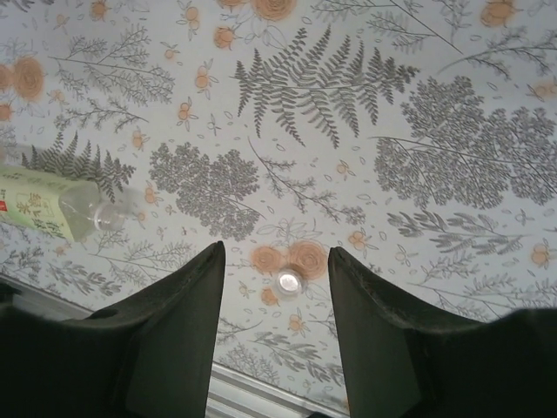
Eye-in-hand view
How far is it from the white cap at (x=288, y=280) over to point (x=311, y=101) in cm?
16.9 centimeters or so.

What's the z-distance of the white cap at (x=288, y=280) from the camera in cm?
33.4 centimeters from the camera.

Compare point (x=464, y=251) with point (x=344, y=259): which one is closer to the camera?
Point (x=344, y=259) is in front.

